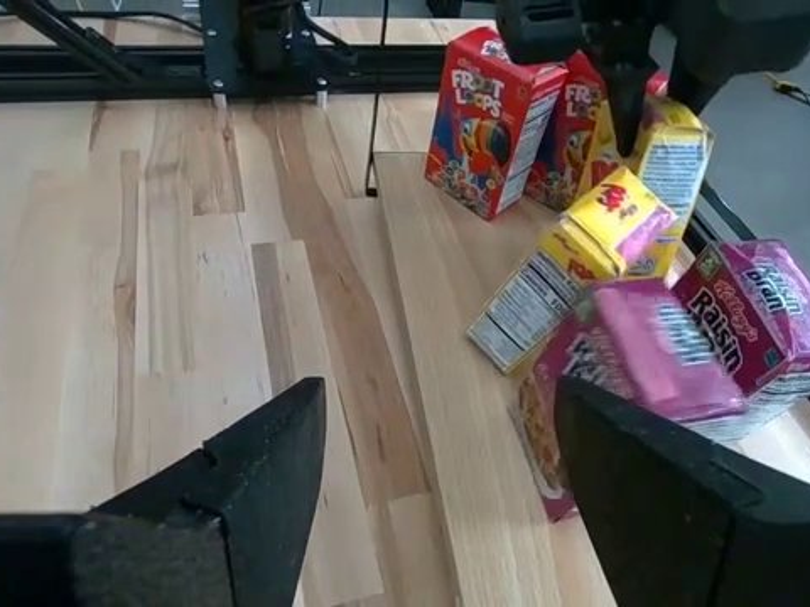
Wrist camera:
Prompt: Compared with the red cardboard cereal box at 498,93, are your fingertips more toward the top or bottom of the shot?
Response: bottom

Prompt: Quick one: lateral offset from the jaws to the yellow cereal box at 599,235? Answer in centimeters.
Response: right 8.6 centimeters

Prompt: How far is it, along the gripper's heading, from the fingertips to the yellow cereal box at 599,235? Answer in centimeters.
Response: 15.9 centimeters

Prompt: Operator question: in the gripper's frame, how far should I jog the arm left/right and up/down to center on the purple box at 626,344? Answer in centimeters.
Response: right 8.4 centimeters, down 3.8 centimeters

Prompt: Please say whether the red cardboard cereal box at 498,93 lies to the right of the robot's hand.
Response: yes

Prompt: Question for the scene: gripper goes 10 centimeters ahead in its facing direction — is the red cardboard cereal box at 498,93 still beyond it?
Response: yes

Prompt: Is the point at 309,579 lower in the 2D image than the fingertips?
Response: yes

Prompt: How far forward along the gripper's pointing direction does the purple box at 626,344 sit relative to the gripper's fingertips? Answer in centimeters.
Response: 10.9 centimeters

